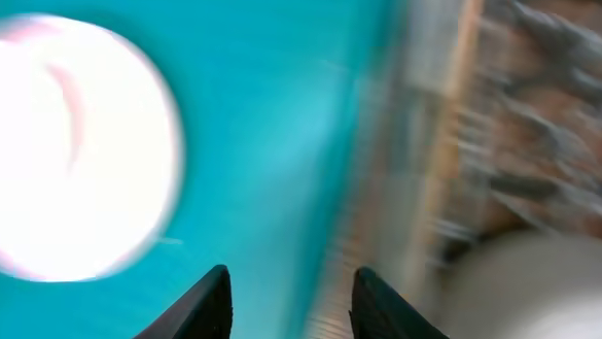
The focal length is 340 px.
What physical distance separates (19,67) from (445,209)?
0.287 m

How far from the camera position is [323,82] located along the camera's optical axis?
0.220m

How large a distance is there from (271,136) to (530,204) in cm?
16.6

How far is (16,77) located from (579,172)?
0.355 m

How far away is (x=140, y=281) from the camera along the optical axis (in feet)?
0.808

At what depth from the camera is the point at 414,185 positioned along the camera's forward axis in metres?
0.213

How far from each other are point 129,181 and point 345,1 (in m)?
0.188

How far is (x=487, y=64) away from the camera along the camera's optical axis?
0.201m

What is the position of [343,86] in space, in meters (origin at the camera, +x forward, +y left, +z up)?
(0.218, -0.027, 0.054)

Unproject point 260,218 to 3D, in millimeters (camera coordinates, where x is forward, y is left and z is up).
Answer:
(230, 28, -34)

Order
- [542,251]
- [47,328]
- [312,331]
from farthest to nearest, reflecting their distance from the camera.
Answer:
1. [47,328]
2. [312,331]
3. [542,251]

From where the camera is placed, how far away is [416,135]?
0.694 ft

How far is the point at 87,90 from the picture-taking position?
0.722 feet

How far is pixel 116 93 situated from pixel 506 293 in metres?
0.276

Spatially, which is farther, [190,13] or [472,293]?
[190,13]

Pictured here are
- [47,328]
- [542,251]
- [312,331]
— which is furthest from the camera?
[47,328]

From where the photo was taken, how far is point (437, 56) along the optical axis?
11.8 cm

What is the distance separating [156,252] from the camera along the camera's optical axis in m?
0.243

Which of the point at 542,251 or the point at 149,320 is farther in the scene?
the point at 149,320

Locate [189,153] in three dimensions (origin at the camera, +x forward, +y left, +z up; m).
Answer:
(0.236, 0.080, 0.012)

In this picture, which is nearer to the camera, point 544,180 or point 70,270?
point 544,180

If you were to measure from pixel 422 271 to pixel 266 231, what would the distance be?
0.104m

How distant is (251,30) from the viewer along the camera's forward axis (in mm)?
226
